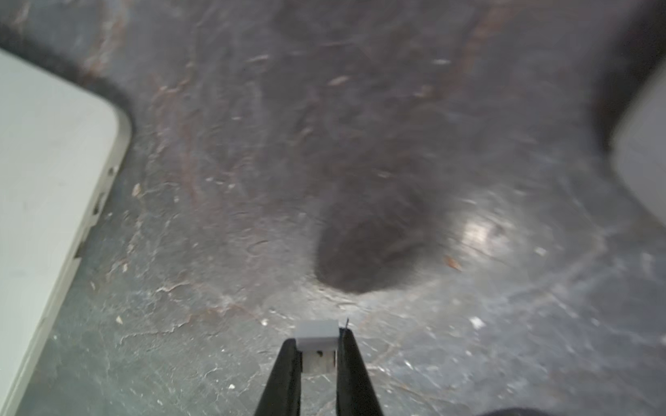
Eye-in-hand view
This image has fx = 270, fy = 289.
Operator: Find the distance between pixel [334, 22] and the camera.
Robot: 7.6 centimetres
Operator: Find the distance between pixel [75, 146] and the camera.
Robot: 8.8 centimetres
Operator: Find the distance between pixel [504, 184] and the camera.
Robot: 8.4 centimetres
Operator: Find the distance between pixel [569, 55] and the camera.
Robot: 7.0 centimetres
